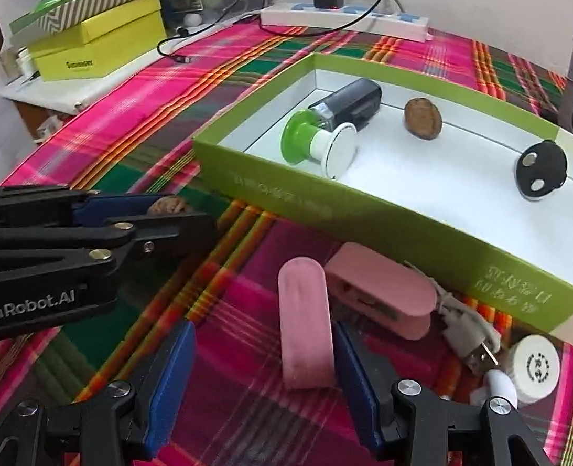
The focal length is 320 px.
### Depth reading at the spot at (507,105)? A rough figure will do. Answer in a sentence.
Along the camera's viewing axis, the spot at (507,105) is 0.18m out.

### How long would a straight line from the spot at (248,27) to the spot at (348,149) be? A rough figure will do. Answer in a sentence.
The spot at (248,27) and the spot at (348,149) sit about 0.40m from each other.

### Which object lies further away from the lens, the spot at (348,149) or the spot at (248,27)? Answer in a sentence.
As for the spot at (348,149) and the spot at (248,27), the farther away is the spot at (248,27).

### Is the distance from the camera to the spot at (237,155) greater than the distance to the spot at (49,419)? (Y/N)
Y.

### Depth of the spot at (430,339) from the viewer? A rough figure will do. Answer in a sentence.
The distance from the camera to the spot at (430,339) is 0.12m.

